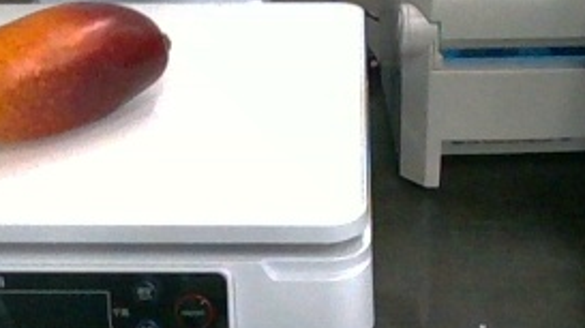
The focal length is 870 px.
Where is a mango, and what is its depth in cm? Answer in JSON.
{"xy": [43, 71], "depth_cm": 40.4}
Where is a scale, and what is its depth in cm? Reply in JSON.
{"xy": [183, 142], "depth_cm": 42.6}
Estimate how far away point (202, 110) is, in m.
0.460
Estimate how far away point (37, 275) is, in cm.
36.7
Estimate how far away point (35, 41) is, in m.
0.407
